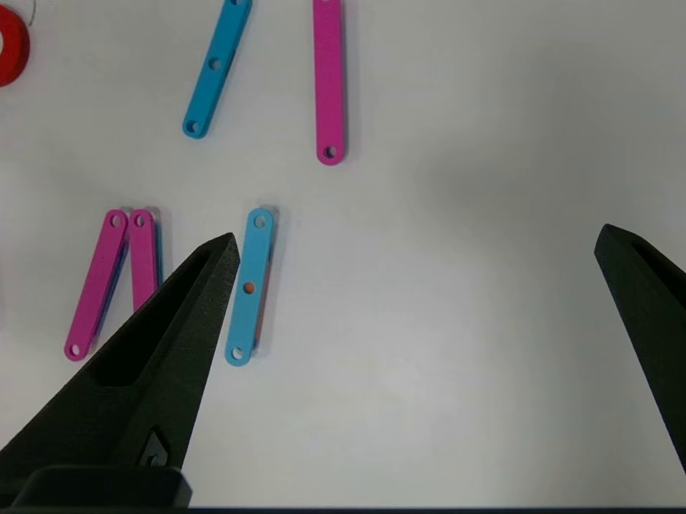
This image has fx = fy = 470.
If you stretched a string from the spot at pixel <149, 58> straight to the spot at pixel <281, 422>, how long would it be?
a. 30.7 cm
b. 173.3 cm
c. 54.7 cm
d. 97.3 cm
a. 30.7 cm

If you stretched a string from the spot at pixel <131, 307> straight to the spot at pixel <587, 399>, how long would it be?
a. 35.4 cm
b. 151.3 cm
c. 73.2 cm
a. 35.4 cm

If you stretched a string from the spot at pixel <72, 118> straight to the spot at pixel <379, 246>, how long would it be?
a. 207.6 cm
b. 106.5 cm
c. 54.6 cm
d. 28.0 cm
d. 28.0 cm

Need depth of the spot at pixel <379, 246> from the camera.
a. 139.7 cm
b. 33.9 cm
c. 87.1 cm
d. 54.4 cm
b. 33.9 cm

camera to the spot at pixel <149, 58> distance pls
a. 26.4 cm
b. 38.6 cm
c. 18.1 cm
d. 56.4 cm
b. 38.6 cm

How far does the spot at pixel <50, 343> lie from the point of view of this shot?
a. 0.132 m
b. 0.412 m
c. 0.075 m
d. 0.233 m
b. 0.412 m

